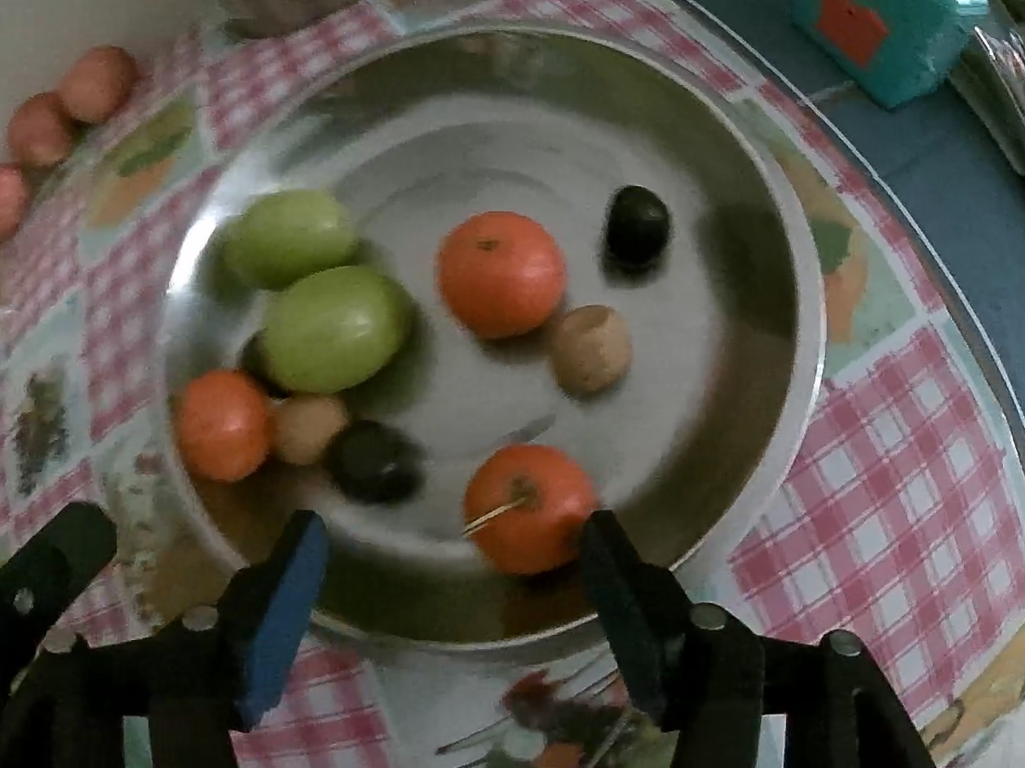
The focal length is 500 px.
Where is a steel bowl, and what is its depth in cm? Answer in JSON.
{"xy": [791, 289], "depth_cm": 11.3}
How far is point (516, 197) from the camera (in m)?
0.178
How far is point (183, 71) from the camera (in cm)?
28.7
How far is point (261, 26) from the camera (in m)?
0.254
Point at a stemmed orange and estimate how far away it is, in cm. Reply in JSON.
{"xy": [527, 518], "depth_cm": 12.2}
